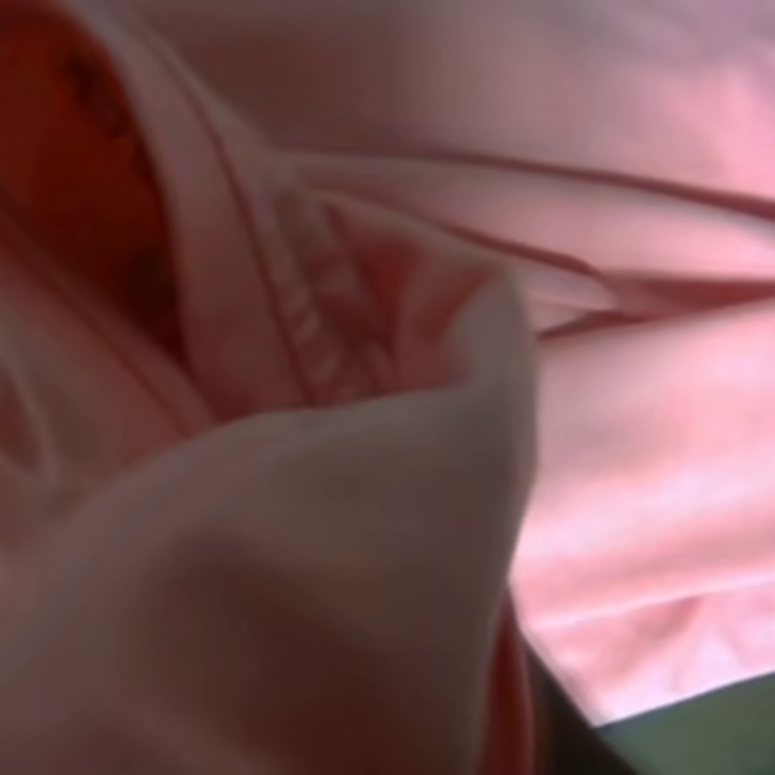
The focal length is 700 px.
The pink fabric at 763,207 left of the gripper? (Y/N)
N.
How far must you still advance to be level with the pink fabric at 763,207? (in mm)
64 millimetres.
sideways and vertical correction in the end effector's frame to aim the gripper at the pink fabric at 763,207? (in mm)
73 millimetres right, 45 millimetres up.
